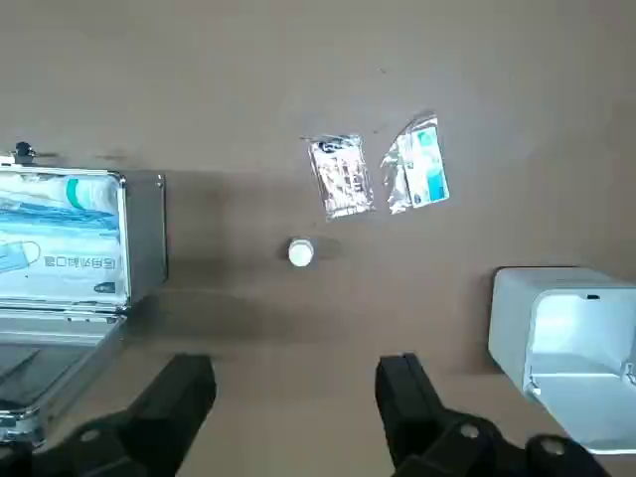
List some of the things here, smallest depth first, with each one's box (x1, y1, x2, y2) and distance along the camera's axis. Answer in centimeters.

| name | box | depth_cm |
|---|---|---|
| blue and white packet | [0, 190, 126, 302] | 43.0 |
| clear-lidded metal box | [0, 158, 167, 446] | 43.2 |
| small white bottle | [288, 238, 314, 267] | 48.8 |
| silver foil packet | [309, 135, 375, 221] | 52.3 |
| silver foil packet | [382, 112, 449, 214] | 52.4 |
| white plastic bin | [489, 267, 636, 454] | 55.7 |

